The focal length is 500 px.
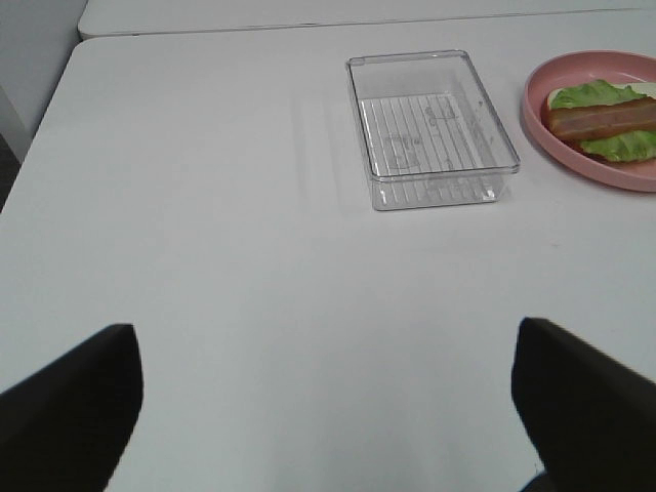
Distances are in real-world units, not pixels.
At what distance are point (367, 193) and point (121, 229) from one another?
232mm

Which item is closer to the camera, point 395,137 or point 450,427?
point 450,427

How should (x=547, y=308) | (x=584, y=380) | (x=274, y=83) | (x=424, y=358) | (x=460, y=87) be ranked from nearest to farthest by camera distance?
1. (x=584, y=380)
2. (x=424, y=358)
3. (x=547, y=308)
4. (x=460, y=87)
5. (x=274, y=83)

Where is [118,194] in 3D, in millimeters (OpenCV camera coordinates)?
(-201, -28, 493)

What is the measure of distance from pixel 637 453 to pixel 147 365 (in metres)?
0.358

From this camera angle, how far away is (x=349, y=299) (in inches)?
16.30

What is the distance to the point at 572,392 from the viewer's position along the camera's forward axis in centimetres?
9.7

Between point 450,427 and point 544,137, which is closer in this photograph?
point 450,427

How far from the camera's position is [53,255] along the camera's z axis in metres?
0.446

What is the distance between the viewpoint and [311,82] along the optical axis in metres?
0.609

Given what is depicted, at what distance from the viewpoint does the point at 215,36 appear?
67.8cm

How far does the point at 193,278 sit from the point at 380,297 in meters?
0.159

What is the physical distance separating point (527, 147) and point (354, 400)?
1.081 ft

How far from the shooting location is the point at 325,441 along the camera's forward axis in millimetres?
343

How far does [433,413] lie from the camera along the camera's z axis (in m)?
0.354

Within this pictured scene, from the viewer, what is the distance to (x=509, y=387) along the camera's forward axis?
0.365 meters

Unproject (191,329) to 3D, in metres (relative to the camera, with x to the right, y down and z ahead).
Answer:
(-0.106, 0.083, 0.398)

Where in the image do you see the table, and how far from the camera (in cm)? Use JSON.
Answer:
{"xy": [257, 309], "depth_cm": 40.9}
